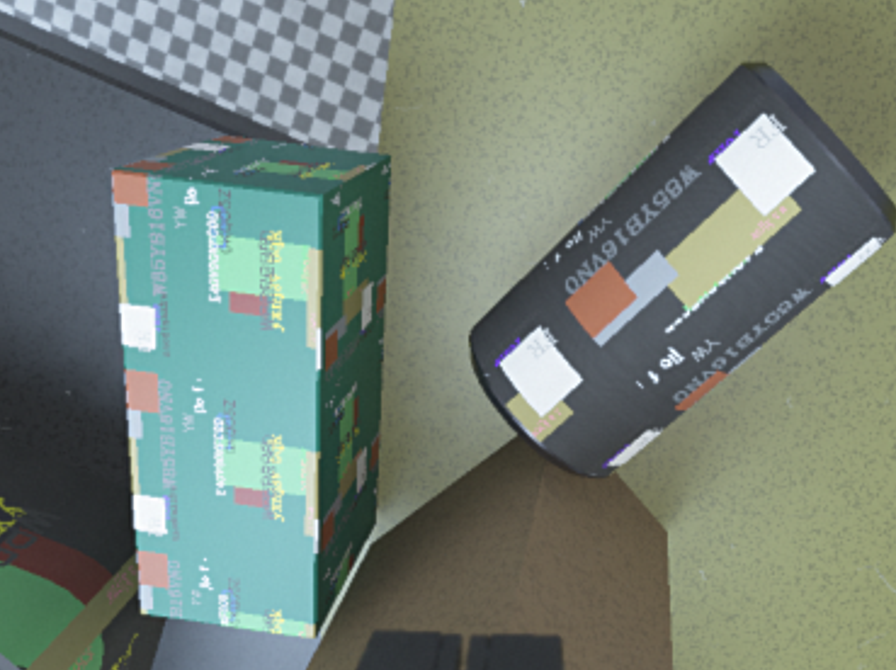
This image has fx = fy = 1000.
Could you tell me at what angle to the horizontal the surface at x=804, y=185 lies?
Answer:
3°
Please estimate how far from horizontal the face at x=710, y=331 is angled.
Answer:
21°
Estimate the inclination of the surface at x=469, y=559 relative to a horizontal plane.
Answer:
90°
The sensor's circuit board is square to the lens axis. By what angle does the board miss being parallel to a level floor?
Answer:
20°
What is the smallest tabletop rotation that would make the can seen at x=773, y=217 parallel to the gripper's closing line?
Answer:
46°
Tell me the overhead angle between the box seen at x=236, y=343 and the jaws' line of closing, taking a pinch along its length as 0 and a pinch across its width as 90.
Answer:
85°
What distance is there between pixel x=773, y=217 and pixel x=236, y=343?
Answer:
0.151 meters
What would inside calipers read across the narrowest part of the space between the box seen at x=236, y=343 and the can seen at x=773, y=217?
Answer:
0.036 meters
